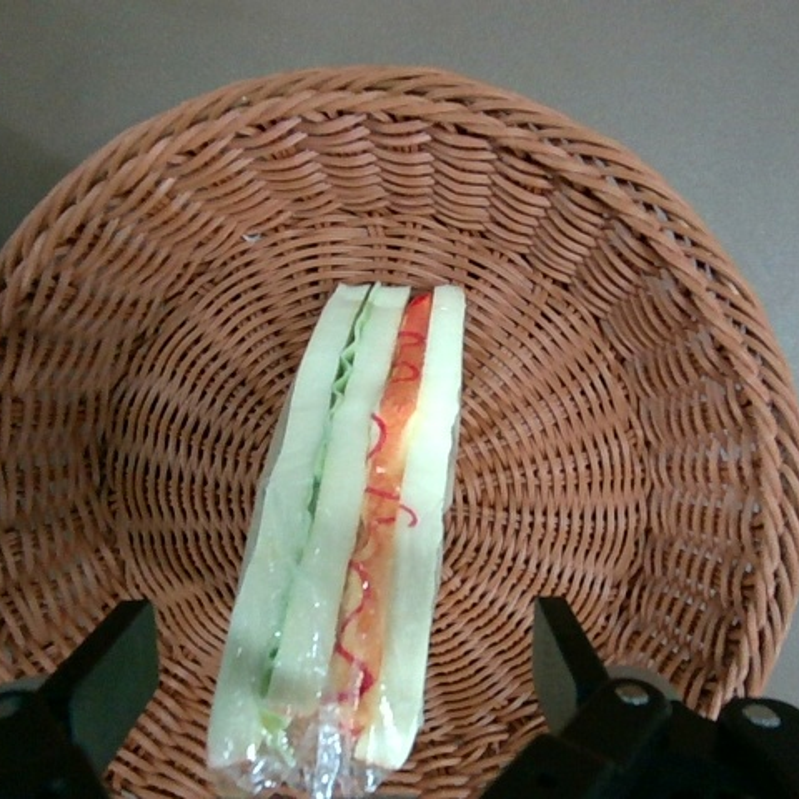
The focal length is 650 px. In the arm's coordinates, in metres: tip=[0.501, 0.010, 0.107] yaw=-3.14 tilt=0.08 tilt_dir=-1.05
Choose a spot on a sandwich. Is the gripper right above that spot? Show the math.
Sandwich: pixel (353, 550)
Where the gripper would land: (384, 614)
Error right in the picture ≈ -0.009 m
Error up in the picture ≈ 0.016 m
Picture right, in the arm's axes = (cos(yaw), sin(yaw)) = (cos(-3.14), sin(-3.14)) = (-1.000, -0.002)
Picture up, in the arm's axes = (-sin(yaw), cos(yaw)) = (0.002, -1.000)
Move = error right · picture right + error up · picture up = -0.009 · (-1.000, -0.002) + 0.016 · (0.002, -1.000) = (0.009, -0.016) m
Target = tip + move = (0.501, 0.010) + (0.009, -0.016) = (0.510, -0.006) m
Length of the move = √(0.009² + (-0.016)²) = 0.018 m
Lined up (within 0.02 m)? 0.018 < 0.02, so yes
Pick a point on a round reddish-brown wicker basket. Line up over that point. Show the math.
Round reddish-brown wicker basket: pixel (626, 416)
Where the gripper would land: (384, 614)
Error right in the picture ≈ 0.083 m
Error up in the picture ≈ 0.040 m
Picture right, in the arm's axes = (cos(yaw), sin(yaw)) = (cos(-3.14), sin(-3.14)) = (-1.000, -0.002)
Picture up, in the arm's axes = (-sin(yaw), cos(yaw)) = (0.002, -1.000)
Move = error right · picture right + error up · picture up = 0.083 · (-1.000, -0.002) + 0.040 · (0.002, -1.000) = (-0.083, -0.040) m
Target = tip + move = (0.501, 0.010) + (-0.083, -0.040) = (0.418, -0.030) m
Length of the move = √((-0.083)² + (-0.040)²) = 0.092 m
Lined up before the move (within 0.02 m)? 0.092 ≥ 0.02, so no
